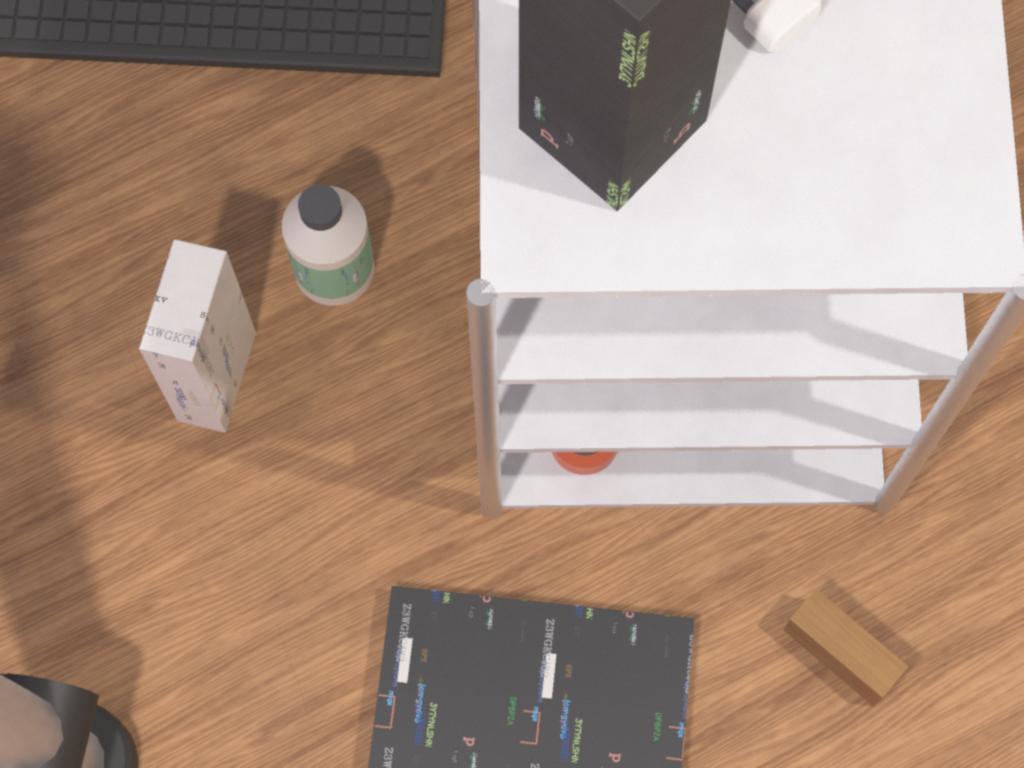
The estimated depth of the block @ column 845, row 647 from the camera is 1.46 m.
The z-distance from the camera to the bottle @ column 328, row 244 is 1.48 m.
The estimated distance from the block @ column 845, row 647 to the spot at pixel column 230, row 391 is 0.47 m.
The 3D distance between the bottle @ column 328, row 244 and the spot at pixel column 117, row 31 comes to 0.29 m.
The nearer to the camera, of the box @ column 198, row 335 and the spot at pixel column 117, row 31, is the box @ column 198, row 335.
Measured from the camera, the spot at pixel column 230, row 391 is 1.53 m away.
